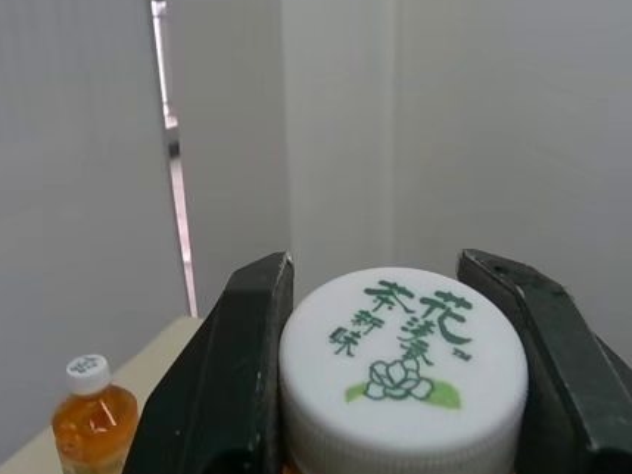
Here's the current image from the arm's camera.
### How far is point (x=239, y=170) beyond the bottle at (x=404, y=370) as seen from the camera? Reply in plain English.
Depth difference is 745 millimeters.

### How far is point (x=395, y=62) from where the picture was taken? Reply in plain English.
It's about 880 millimeters away.

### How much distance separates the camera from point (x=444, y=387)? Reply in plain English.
Around 66 millimeters.

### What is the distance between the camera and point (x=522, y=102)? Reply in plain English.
I'd say 793 millimeters.

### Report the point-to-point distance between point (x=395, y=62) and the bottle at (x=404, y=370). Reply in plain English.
867 millimeters

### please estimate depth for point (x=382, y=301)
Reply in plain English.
79 millimeters from the camera.

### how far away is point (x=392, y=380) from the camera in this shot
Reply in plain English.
It's about 67 millimeters away.

